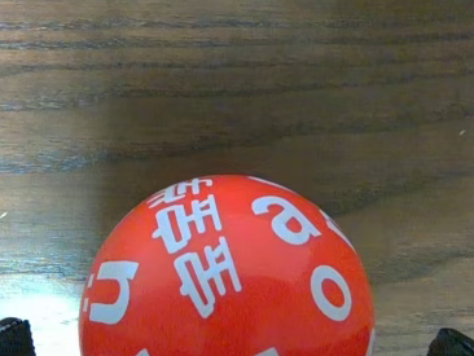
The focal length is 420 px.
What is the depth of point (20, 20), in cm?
11.9
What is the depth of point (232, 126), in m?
0.12
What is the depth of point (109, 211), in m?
0.12
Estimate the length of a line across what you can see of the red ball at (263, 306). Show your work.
Actual span ≈ 5.5 cm
Edges: (82, 306), (372, 306)
Apparent span = 372 − 82 = 290 px
